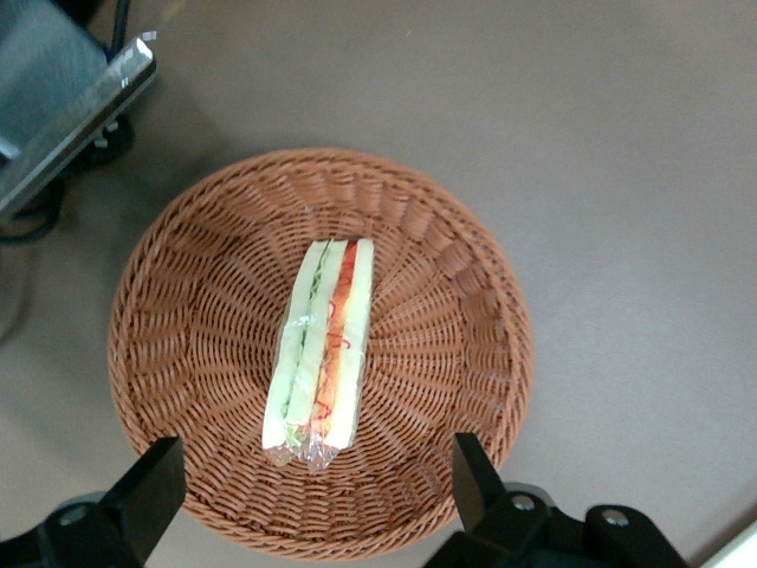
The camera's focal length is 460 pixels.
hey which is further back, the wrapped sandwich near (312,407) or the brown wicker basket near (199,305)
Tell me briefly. The brown wicker basket is deeper.
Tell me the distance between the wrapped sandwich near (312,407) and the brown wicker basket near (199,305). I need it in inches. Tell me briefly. Roughly 6 inches in a straight line.
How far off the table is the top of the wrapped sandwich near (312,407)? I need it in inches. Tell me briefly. Its top is 5 inches up.
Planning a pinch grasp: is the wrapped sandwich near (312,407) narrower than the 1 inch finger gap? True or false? False
